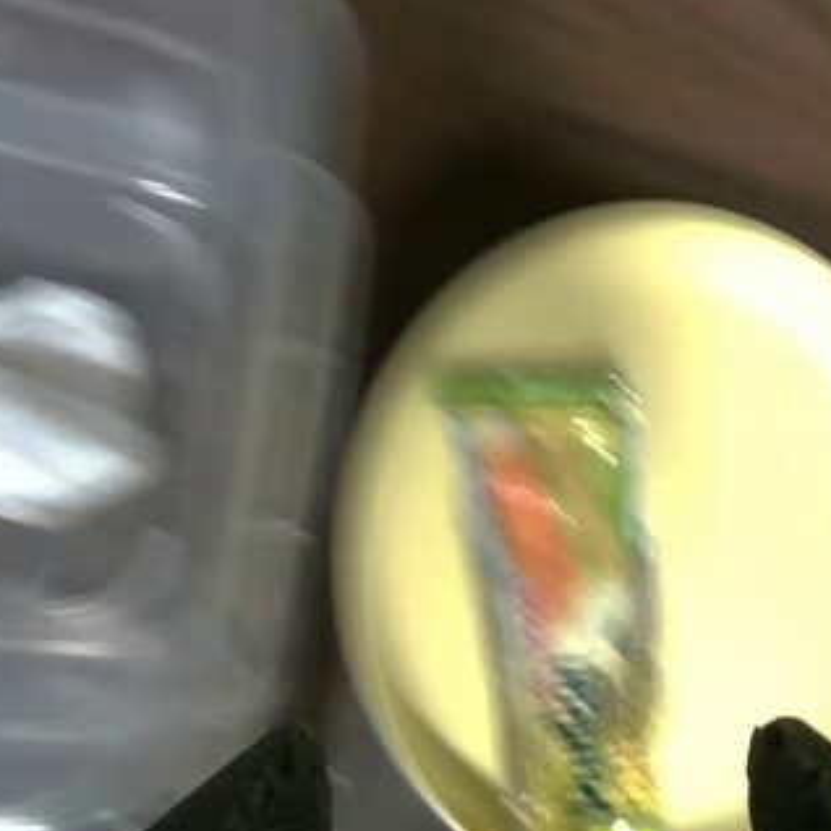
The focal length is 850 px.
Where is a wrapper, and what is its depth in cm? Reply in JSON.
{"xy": [565, 644], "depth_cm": 22.7}
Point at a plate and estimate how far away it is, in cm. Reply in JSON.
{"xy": [814, 516], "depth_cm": 25.8}
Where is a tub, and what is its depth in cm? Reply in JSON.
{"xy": [6, 699], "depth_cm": 19.4}
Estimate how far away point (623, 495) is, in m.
0.234
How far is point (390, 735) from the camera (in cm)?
20.7
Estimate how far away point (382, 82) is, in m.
0.229
